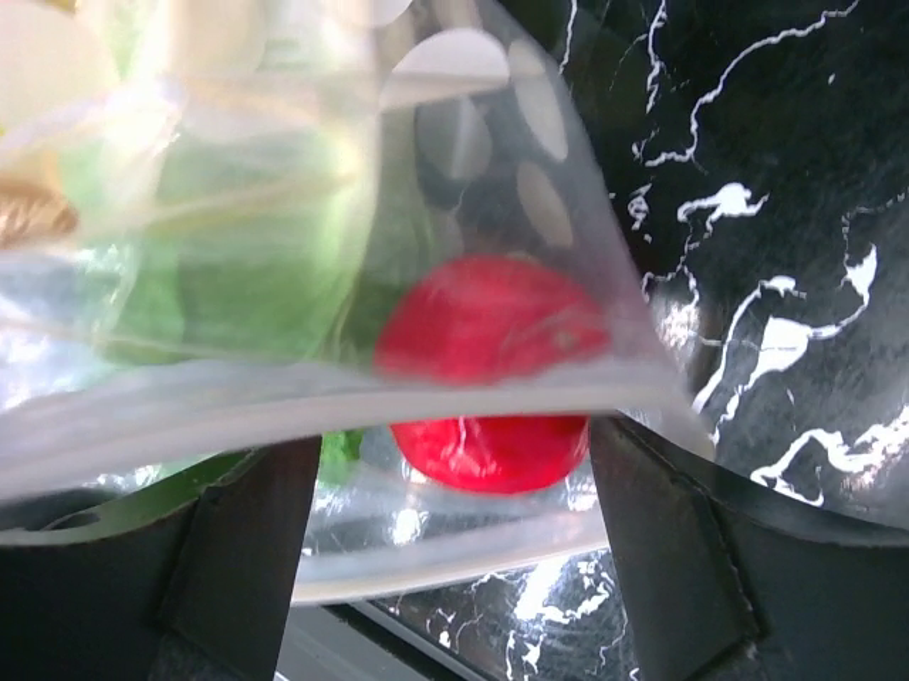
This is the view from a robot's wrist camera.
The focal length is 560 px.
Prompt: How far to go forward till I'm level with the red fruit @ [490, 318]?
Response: 2.4 cm along the approach axis.

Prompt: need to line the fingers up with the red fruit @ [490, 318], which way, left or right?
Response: Right!

